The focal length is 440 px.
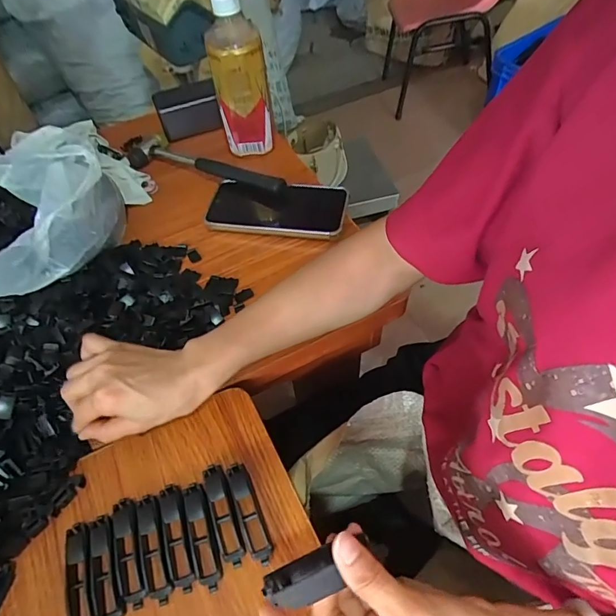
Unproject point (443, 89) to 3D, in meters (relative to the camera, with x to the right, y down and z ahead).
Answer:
(0.477, -0.768, 1.578)

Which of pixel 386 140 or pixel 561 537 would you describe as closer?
pixel 561 537

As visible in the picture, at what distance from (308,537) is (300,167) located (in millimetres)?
446

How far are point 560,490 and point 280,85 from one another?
4.975 ft

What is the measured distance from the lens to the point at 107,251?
0.50 meters

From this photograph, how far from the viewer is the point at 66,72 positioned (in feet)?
4.57

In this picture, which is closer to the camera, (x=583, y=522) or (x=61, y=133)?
(x=583, y=522)

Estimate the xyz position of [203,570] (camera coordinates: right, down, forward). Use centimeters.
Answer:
(-7.9, 19.9, 32.1)

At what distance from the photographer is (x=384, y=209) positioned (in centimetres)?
123.3

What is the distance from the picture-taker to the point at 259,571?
320 mm

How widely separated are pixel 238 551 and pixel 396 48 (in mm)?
1791

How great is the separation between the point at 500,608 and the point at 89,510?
1.016ft

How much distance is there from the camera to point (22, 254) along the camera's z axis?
1.256ft

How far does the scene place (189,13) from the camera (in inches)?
30.41

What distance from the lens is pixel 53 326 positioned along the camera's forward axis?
0.42 meters

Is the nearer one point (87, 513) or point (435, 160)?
point (87, 513)

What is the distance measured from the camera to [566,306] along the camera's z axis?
20.5 cm

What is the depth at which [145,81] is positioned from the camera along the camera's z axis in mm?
1375

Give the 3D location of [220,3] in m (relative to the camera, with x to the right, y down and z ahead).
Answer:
(-0.094, -0.325, 0.481)

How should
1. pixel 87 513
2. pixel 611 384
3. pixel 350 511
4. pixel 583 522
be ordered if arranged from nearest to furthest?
pixel 611 384 < pixel 583 522 < pixel 87 513 < pixel 350 511

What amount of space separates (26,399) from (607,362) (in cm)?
42.4

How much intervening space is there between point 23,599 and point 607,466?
0.40m

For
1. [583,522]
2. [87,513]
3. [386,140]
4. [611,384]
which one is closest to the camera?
[611,384]
